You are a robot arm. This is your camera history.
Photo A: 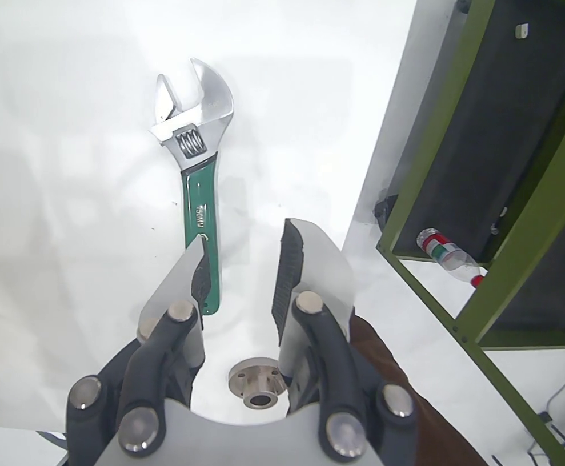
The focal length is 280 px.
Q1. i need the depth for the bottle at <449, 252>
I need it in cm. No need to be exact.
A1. 73 centimetres

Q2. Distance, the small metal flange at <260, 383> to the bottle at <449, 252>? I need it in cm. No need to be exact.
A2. 67 centimetres

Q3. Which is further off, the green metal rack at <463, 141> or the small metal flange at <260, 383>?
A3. The green metal rack

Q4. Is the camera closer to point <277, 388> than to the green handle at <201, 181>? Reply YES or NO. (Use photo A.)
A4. NO

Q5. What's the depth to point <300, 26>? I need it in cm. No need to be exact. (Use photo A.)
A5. 12 centimetres

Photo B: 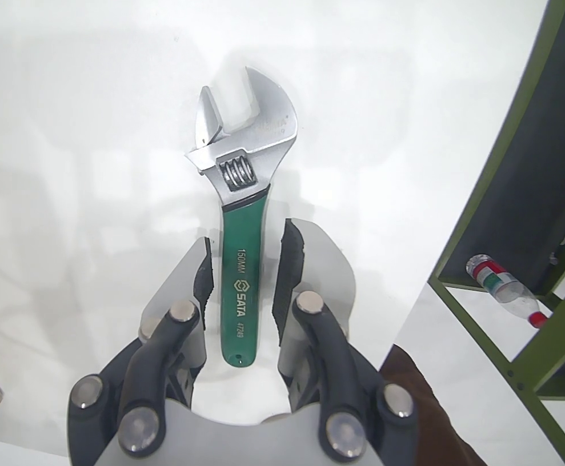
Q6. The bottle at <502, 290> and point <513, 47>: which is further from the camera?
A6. The bottle at <502, 290>

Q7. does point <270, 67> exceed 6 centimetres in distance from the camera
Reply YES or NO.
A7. YES

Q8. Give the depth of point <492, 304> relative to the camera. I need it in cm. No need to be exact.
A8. 99 centimetres

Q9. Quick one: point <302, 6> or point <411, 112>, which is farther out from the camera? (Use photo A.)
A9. Point <411, 112>

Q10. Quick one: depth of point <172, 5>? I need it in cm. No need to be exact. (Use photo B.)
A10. 9 centimetres

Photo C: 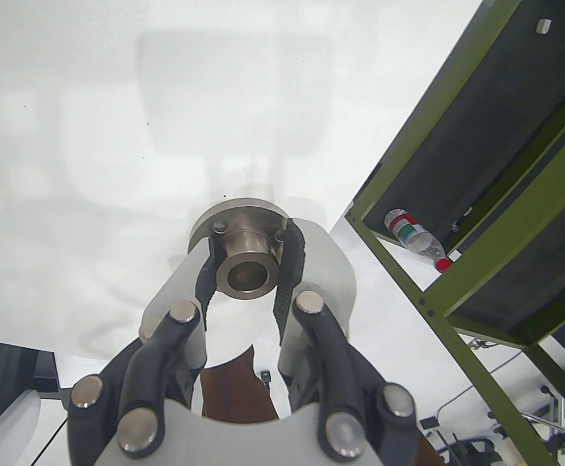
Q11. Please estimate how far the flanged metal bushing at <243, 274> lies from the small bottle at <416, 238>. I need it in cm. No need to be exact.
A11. 68 centimetres

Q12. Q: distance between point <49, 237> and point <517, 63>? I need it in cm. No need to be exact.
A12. 89 centimetres

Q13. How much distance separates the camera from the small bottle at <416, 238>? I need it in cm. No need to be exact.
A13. 70 centimetres

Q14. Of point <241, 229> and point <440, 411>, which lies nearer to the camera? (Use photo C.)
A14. Point <241, 229>

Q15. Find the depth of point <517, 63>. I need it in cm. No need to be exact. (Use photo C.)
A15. 63 centimetres

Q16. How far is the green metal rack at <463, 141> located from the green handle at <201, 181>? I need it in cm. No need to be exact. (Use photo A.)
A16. 77 centimetres

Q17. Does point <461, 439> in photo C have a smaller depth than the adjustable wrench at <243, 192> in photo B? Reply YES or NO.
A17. NO

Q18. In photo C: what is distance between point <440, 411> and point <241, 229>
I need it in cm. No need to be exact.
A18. 278 centimetres

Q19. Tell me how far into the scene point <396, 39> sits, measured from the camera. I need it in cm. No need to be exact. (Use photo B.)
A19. 9 centimetres

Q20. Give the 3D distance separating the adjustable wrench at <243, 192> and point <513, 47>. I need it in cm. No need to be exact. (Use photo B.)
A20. 11 centimetres

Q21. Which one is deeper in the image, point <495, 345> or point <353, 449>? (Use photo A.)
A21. Point <495, 345>

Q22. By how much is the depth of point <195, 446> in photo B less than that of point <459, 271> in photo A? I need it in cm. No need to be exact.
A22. 67 centimetres

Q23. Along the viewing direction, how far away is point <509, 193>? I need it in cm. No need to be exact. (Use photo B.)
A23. 67 centimetres

